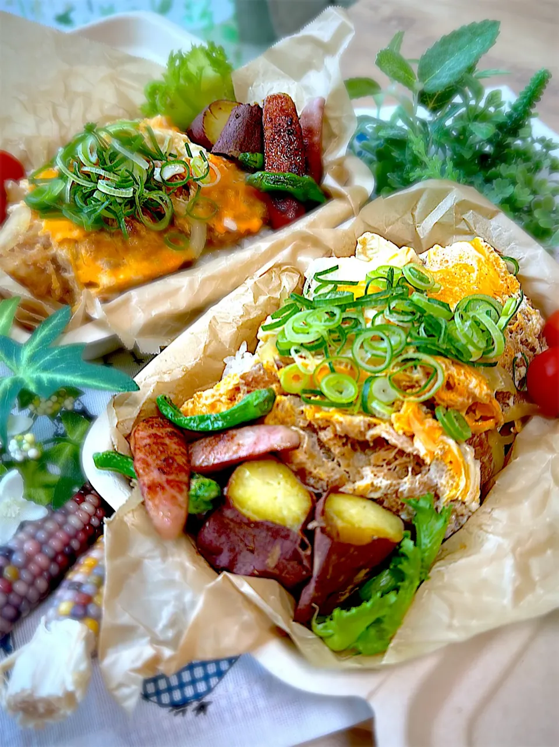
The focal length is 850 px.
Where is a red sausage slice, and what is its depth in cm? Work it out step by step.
Location: (163, 474)
Opposite edges: (152, 417), (173, 538)
Size in pixels = √((173 - 152)² + (538 - 417)²) = 123 px
Actual size ≈ 5.7 cm
Distance from the camera = focal length · actual size / size in pixels = 850 · 5.7 / 123 = 39.4 cm
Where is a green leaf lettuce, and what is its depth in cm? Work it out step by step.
Location: (389, 588)
Opposite edges: (344, 650), (447, 508)
Size in pixels = √((447 - 344)² + (650 - 508)²) = 175 px
Actual size ≈ 7.5 cm
Distance from the camera = focal length · actual size / size in pixels = 850 · 7.5 / 175 = 36.4 cm
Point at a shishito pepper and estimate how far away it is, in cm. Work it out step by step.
Location: (195, 490)
Opposite edges: (94, 454), (218, 498)
Size in pixels = √((218 - 94)² + (498 - 454)²) = 132 px
Actual size ≈ 6.1 cm
Distance from the camera = focal length · actual size / size in pixels = 850 · 6.1 / 132 = 39.3 cm
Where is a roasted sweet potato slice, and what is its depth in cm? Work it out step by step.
Location: (345, 549)
Opposite edges: (303, 623), (372, 501)
Size in pixels = √((372 - 303)² + (623 - 501)²) = 140 px
Actual size ≈ 6.2 cm
Distance from the camera = focal length · actual size / size in pixels = 850 · 6.2 / 140 = 37.6 cm
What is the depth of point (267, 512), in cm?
37.9
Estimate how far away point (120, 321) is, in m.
0.49
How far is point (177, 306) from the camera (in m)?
0.50
